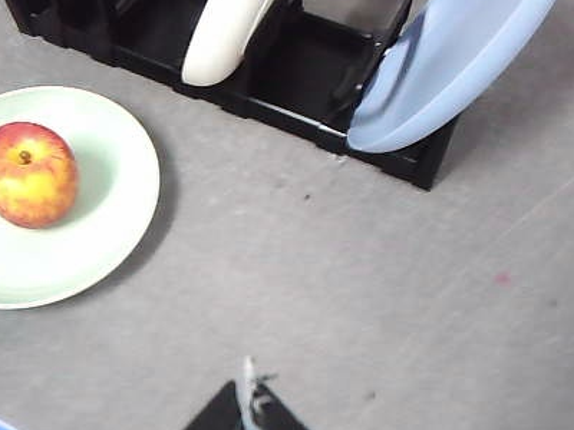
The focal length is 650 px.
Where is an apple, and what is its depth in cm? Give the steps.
Location: (26, 166)
Opposite edges: (27, 122), (27, 227)
Apparent size = 227 - 122 = 105 px
Actual size ≈ 7.5 cm
Distance from the camera = focal length * actual size / apparent size = 650 * 7.5 / 105 = 46.4 cm
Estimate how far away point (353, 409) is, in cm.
44.1
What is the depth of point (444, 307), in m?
0.468
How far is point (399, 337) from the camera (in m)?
0.461
